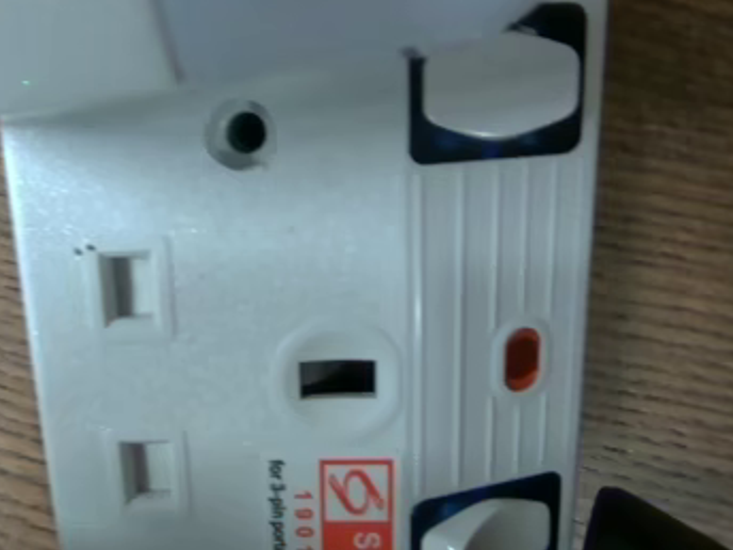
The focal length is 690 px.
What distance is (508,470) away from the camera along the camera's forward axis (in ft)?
0.279

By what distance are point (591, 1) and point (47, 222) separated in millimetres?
61

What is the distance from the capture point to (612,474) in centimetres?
11.0

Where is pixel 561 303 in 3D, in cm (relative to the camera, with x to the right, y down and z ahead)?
(2.2, 0.3, 8.2)

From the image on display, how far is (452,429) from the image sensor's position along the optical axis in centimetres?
8.1

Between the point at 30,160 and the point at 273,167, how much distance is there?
1.01 inches

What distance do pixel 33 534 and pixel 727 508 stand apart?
109 millimetres

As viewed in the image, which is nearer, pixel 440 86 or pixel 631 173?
pixel 440 86

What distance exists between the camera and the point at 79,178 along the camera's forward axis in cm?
6.9

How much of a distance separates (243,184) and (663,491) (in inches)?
3.22

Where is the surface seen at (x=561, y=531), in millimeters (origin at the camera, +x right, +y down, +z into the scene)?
(24, 32, 90)

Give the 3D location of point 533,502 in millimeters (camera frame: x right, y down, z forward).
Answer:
(20, 27, 87)

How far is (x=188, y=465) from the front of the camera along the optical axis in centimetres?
7.8

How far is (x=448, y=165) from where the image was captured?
73 mm

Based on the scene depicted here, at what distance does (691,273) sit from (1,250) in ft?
0.326

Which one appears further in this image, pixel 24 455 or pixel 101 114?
pixel 24 455

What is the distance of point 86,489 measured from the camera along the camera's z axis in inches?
3.04

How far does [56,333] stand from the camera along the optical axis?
73 millimetres

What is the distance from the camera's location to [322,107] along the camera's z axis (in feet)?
0.226
